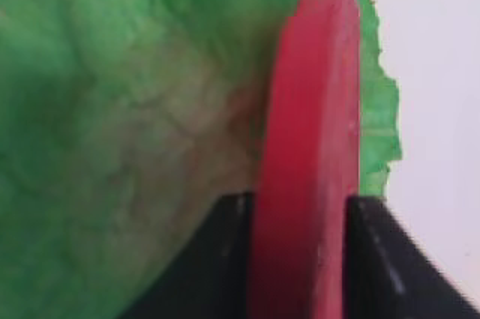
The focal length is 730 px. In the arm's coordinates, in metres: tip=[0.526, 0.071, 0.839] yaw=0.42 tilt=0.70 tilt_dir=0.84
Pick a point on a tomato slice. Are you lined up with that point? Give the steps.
Tomato slice: at (306, 208)
Going straight down, the gripper lands at: (186, 176)
Offset right in the picture: about -0.013 m (measured parallel to the ground, though from here the point appears right of the landing spot)
Offset up in the picture: about 0.010 m (measured parallel to the ground, though from here the point appears below the landing spot)
Picture right, in the arm's axes = (cos(yaw), sin(yaw)) = (cos(0.42), sin(0.42)) = (0.913, 0.408)
Picture up, in the arm's axes = (-sin(yaw), cos(yaw)) = (-0.408, 0.913)
Move = offset right * picture right + offset up * picture up = -0.013 * (0.913, 0.408) + 0.010 * (-0.408, 0.913) = (-0.016, 0.004) m
Goal = tip + move = (0.526, 0.071) + (-0.016, 0.004) = (0.510, 0.075) m
Length of the move = sqrt((-0.016)^2 + 0.004^2) = 0.016 m
Lined up (within 0.02 m)? 0.016 < 0.02, so yes
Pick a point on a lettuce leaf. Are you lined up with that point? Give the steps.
Lettuce leaf: at (99, 177)
Going straight down, the gripper lands at: (186, 176)
Offset right in the picture: about -0.018 m
Offset up in the picture: about 0.003 m
Picture right, in the arm's axes = (cos(yaw), sin(yaw)) = (cos(0.42), sin(0.42)) = (0.913, 0.408)
Picture up, in the arm's axes = (-sin(yaw), cos(yaw)) = (-0.408, 0.913)
Move = offset right * picture right + offset up * picture up = -0.018 * (0.913, 0.408) + 0.003 * (-0.408, 0.913) = (-0.018, -0.005) m
Goal = tip + move = (0.526, 0.071) + (-0.018, -0.005) = (0.508, 0.066) m
Length of the move = sqrt((-0.018)^2 + (-0.005)^2) = 0.019 m
Lined up (within 0.02 m)? 0.019 < 0.02, so yes
